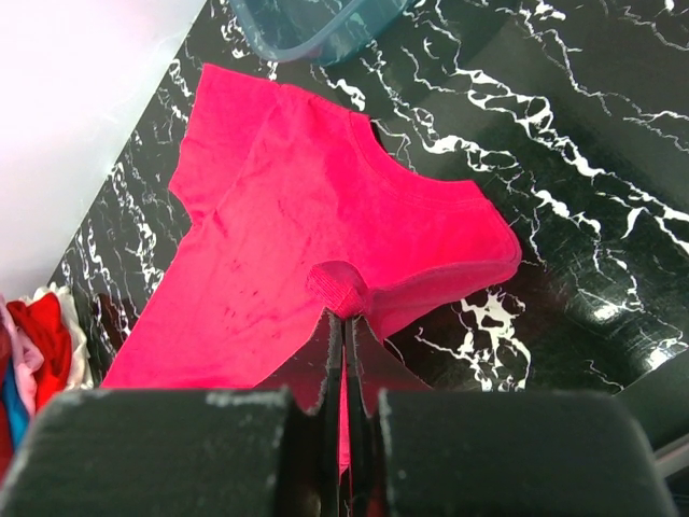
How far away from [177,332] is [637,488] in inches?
23.93

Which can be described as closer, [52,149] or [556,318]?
[556,318]

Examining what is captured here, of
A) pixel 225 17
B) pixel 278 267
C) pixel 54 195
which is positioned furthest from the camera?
pixel 54 195

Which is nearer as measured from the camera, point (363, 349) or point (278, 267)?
point (363, 349)

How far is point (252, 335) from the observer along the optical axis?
1.603 ft

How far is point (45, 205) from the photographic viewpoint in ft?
2.388

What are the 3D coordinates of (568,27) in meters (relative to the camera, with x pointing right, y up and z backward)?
(0.170, 0.182, -0.322)

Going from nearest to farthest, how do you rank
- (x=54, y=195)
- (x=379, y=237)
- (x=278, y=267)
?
(x=379, y=237) → (x=278, y=267) → (x=54, y=195)

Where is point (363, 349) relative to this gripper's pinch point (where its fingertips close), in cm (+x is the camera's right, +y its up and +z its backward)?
(0.5, -0.2, 4.6)

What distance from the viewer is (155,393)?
34 mm

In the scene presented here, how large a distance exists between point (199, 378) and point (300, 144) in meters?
0.319

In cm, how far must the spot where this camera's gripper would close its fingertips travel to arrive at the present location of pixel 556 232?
23.2

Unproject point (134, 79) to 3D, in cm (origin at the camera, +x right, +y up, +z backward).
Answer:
(-33.5, 28.6, -65.0)

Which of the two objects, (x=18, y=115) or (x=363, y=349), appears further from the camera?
(x=18, y=115)

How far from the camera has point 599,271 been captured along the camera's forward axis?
0.296 m

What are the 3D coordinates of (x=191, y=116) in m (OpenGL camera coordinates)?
(-0.228, 0.212, -0.606)

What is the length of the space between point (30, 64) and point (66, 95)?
5.7 cm

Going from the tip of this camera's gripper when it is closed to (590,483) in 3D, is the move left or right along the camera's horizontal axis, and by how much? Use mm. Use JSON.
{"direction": "right", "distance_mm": 19}

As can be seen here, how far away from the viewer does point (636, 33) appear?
0.969ft

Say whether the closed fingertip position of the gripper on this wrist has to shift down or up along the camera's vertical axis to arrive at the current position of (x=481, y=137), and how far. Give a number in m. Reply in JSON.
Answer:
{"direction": "up", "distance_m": 0.126}

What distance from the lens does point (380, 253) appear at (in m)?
0.396

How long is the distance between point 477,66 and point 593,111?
107mm

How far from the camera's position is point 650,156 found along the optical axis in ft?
0.933

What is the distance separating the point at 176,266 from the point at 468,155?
427 mm

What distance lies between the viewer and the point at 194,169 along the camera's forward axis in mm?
586

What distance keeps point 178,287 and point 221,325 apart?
0.110 meters

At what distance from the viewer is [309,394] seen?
7.6 cm
